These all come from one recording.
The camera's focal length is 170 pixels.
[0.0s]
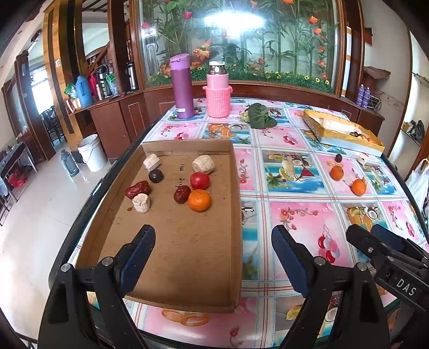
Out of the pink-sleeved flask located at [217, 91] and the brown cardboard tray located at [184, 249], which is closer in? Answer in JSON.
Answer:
{"estimate": "brown cardboard tray"}
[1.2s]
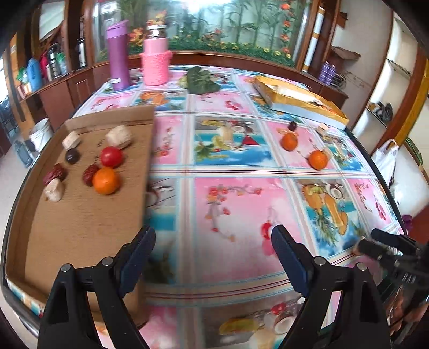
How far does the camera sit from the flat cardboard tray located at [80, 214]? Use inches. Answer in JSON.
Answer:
{"estimate_in": 5.9}
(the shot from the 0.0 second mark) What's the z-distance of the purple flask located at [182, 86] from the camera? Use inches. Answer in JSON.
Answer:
{"estimate_in": 17.9}
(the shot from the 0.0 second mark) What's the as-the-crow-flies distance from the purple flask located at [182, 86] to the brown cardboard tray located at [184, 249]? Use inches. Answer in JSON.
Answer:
{"estimate_in": 18.5}
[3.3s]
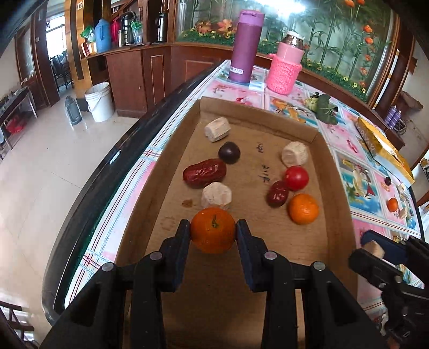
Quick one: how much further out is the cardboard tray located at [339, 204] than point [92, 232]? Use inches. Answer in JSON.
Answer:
{"estimate_in": 0.9}
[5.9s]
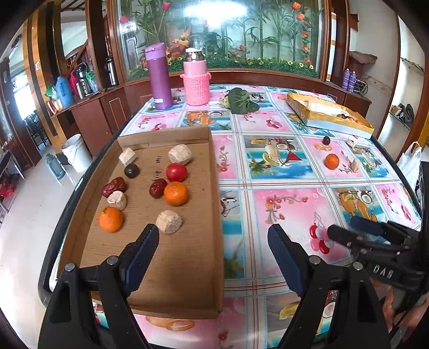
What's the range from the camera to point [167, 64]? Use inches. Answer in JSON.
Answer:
{"estimate_in": 15.7}
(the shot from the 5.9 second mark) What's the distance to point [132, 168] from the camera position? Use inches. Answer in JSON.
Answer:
{"estimate_in": 10.2}
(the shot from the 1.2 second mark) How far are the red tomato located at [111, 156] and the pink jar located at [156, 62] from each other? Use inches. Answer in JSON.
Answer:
{"estimate_in": 12.9}
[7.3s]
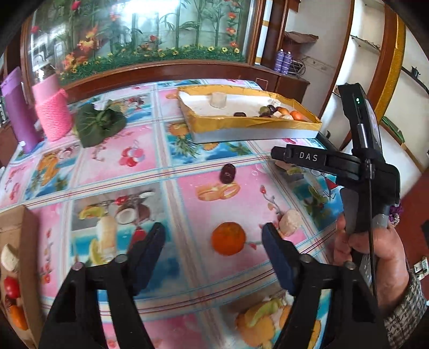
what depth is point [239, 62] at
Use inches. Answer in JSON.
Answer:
{"estimate_in": 42.1}
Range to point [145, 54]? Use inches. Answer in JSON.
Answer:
{"estimate_in": 32.5}
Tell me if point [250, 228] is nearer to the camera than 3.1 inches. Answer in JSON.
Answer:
{"estimate": false}
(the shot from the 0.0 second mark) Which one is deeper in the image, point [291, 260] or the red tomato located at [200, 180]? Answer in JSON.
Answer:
{"estimate": "red tomato located at [200, 180]"}
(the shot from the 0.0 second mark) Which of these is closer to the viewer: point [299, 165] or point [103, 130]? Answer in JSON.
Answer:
{"estimate": "point [299, 165]"}
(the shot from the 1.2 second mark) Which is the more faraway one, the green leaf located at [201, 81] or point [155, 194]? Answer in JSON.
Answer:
{"estimate": "green leaf located at [201, 81]"}
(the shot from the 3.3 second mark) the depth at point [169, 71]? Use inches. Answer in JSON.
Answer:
{"estimate_in": 45.8}
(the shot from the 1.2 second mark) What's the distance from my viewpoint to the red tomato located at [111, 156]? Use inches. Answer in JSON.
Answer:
{"estimate_in": 7.2}
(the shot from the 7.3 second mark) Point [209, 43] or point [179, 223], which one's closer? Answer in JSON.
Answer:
{"estimate": "point [179, 223]"}
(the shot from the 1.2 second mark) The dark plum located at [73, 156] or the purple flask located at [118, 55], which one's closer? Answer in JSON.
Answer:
{"estimate": "dark plum"}
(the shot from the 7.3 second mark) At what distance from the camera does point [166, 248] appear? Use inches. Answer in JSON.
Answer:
{"estimate_in": 5.7}
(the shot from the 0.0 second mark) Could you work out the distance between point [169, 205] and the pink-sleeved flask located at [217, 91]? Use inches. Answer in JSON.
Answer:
{"estimate_in": 14.8}
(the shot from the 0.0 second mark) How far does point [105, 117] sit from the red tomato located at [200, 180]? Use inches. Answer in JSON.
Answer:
{"estimate_in": 61.4}
